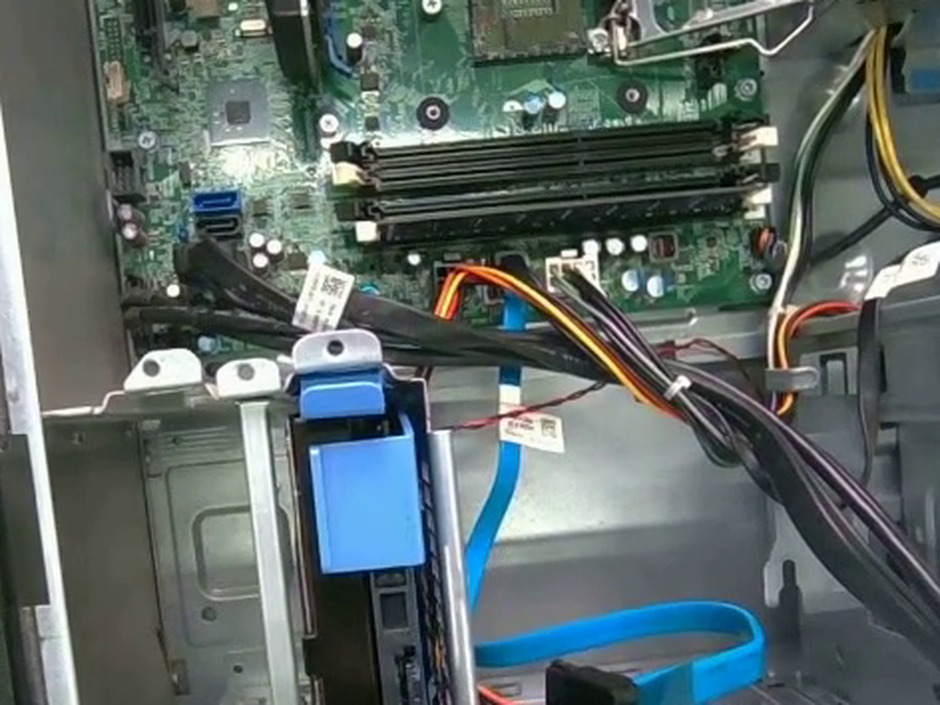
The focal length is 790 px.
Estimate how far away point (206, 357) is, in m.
0.30
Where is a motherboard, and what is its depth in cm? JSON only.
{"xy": [383, 126], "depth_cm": 29.1}
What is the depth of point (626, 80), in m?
0.29
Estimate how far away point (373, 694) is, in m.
0.17
